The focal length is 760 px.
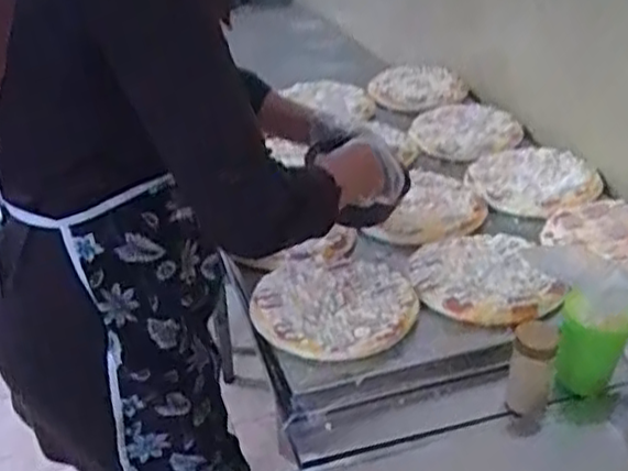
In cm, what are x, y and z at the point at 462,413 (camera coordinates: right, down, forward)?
(17.2, 20.6, 89.4)

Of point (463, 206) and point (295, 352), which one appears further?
point (463, 206)

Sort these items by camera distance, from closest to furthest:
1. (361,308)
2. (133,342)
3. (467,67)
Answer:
(133,342)
(361,308)
(467,67)

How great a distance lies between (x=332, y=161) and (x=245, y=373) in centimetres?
126.0

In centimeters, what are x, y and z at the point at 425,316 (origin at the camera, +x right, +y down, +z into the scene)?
(13.7, 10.0, 94.8)

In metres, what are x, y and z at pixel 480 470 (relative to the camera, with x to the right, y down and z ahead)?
(0.179, 0.253, 0.829)

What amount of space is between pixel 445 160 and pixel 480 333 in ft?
1.607

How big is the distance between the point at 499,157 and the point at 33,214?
2.705 feet

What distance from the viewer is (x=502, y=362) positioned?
3.032ft

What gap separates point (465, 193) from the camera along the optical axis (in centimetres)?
121.8

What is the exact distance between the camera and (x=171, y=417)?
2.938 feet

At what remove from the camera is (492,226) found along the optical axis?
1.199 meters

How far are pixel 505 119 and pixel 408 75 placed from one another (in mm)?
304

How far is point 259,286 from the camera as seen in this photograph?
99.2 cm

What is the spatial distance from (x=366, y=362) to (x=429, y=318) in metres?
0.110

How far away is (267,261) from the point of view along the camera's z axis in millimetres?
1054

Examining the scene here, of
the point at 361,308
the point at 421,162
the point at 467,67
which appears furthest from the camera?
the point at 467,67

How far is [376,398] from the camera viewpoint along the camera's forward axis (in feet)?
2.886

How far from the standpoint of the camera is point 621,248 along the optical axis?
3.466 feet

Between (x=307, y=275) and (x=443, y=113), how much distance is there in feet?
1.982

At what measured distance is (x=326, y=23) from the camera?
8.389 ft

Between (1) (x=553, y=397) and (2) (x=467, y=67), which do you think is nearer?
(1) (x=553, y=397)
